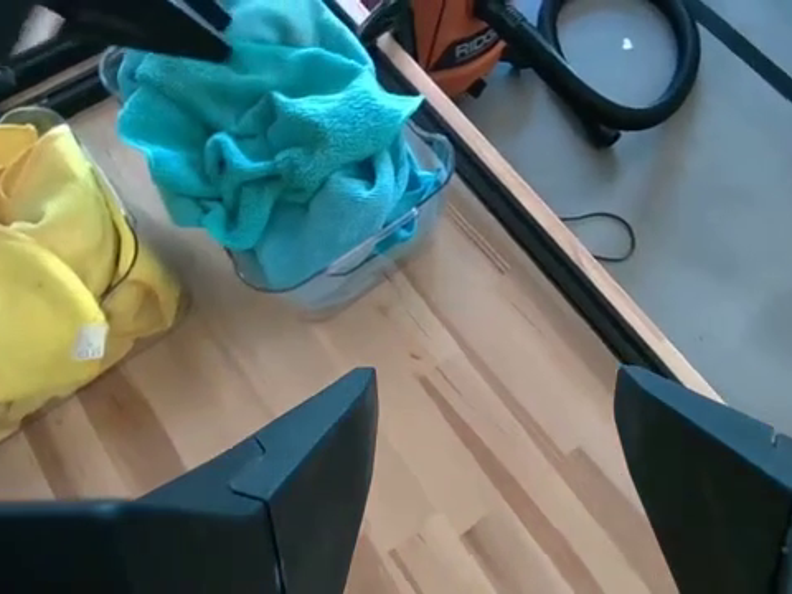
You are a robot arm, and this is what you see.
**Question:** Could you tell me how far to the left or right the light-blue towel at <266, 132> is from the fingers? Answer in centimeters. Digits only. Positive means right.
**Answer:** -14

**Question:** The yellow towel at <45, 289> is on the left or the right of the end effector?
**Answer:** left

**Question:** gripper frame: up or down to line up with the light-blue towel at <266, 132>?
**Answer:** up

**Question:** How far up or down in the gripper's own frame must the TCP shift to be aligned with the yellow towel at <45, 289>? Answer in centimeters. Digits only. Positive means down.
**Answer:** 6

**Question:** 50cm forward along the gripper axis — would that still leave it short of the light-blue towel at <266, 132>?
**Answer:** no

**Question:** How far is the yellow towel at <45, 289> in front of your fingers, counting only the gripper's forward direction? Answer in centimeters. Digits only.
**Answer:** 22

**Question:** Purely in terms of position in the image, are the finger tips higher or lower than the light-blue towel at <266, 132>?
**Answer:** lower

